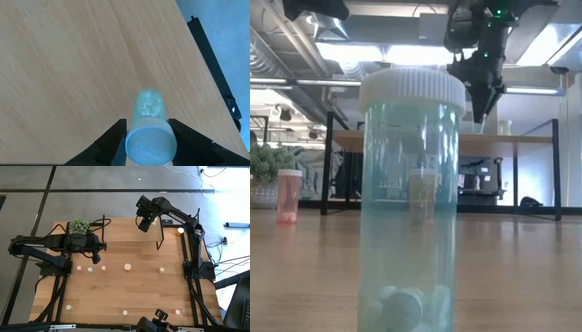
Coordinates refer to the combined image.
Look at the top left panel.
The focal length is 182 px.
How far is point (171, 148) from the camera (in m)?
0.086
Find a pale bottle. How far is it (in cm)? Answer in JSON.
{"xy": [147, 134], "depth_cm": 8.5}
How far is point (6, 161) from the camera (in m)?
0.145
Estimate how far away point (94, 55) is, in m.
0.144
